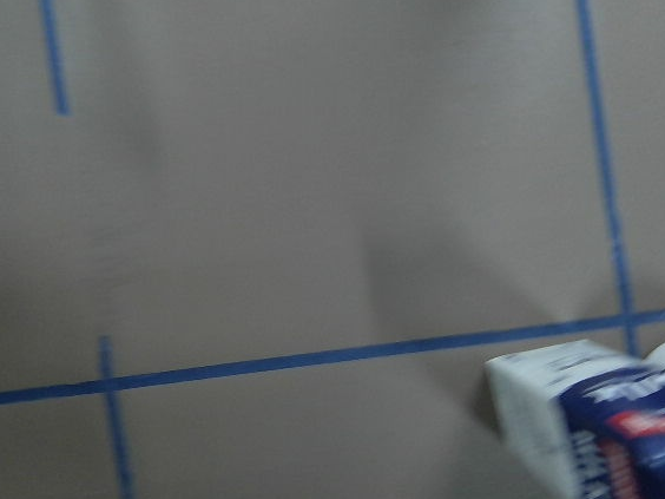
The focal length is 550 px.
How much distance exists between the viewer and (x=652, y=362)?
0.41 metres

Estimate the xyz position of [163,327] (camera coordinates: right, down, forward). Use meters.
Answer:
(-0.128, 0.059, 0.413)

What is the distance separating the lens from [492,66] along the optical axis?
1.374 ft

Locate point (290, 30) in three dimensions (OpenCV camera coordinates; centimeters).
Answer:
(-3.1, -16.4, 41.4)

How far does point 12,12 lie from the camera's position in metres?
0.41

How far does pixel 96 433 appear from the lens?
1.351 ft

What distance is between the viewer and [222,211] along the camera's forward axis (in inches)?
16.28

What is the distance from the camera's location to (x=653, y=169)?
42.4 cm

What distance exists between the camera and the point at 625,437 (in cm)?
26.0

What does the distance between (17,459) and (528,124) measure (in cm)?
46.6

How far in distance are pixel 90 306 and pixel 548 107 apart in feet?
1.24

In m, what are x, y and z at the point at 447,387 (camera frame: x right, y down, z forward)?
(0.088, 0.106, 0.420)

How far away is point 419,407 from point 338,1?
12.32 inches

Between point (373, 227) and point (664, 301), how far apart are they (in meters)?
0.23

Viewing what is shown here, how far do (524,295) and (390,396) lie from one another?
128 millimetres

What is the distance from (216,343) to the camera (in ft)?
1.36

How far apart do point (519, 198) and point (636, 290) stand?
0.12 metres

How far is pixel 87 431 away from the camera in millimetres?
412
